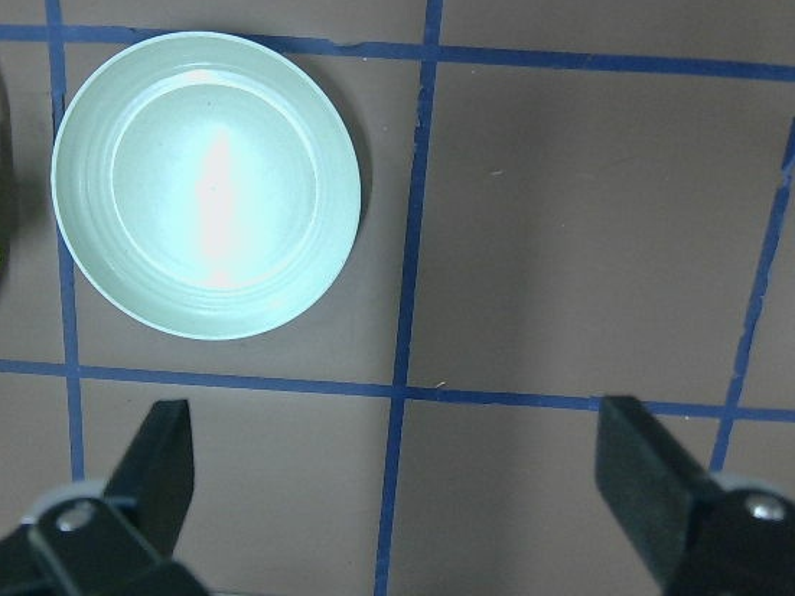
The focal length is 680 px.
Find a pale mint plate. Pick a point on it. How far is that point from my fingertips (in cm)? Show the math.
Where the fingertips would meet: at (393, 411), depth ≈ 15.9 cm
Pale mint plate: at (207, 171), depth ≈ 44.7 cm
Ahead = object depth − fingertip depth = 44.7 − 15.9 = 28.8 cm
Right of the fingertips ≈ -10.3 cm
Down from the fingertips ≈ -8.9 cm
Total distance = √(ahead² + right² + down²) = √(28.8² + (-10.3)² + (-8.9)²) = 31.9 cm
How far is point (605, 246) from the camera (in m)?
0.46
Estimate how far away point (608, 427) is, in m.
0.14
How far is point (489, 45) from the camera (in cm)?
42.4
